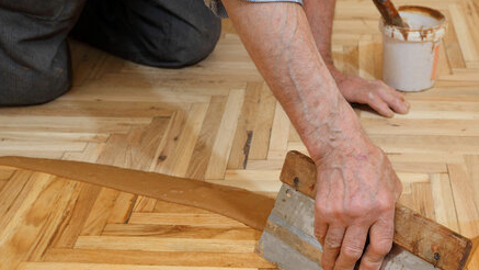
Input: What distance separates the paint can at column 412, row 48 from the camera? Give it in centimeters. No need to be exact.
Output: 132 centimeters
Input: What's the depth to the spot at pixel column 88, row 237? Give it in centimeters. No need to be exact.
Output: 109 centimeters
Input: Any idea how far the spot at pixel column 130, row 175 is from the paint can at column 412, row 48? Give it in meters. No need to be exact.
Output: 0.48 meters
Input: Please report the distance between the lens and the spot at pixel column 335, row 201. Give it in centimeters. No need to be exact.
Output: 88 centimeters
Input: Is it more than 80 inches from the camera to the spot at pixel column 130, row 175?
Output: no
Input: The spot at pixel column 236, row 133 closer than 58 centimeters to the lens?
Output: no
